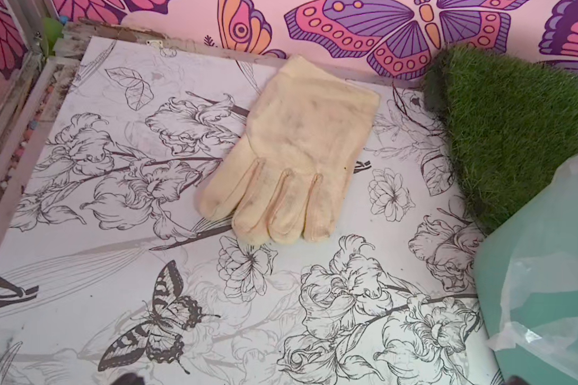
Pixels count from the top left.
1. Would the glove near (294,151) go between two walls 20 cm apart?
Yes.
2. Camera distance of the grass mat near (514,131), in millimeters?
About 459 mm.
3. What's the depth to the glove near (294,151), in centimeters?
About 39.6 cm.
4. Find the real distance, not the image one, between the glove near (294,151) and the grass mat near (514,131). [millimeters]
About 287 mm.
